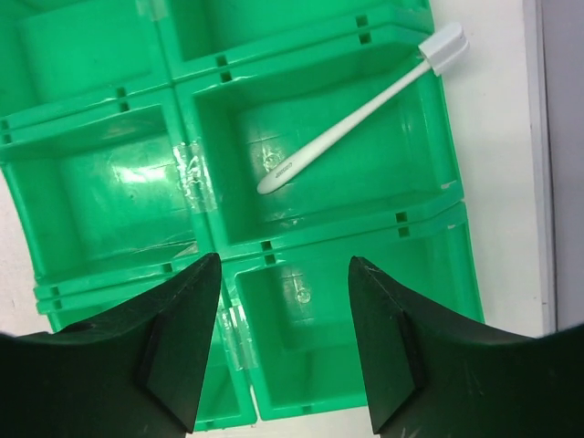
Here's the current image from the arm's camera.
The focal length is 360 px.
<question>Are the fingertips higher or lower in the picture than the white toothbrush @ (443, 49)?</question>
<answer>The fingertips are lower in the picture.</answer>
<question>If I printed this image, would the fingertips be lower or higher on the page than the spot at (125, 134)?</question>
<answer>In the image, the fingertips appear lower than the spot at (125, 134).</answer>
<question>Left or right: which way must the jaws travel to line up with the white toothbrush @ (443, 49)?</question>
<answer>Right, I think.</answer>
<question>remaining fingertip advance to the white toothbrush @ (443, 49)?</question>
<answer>149 mm forward.</answer>
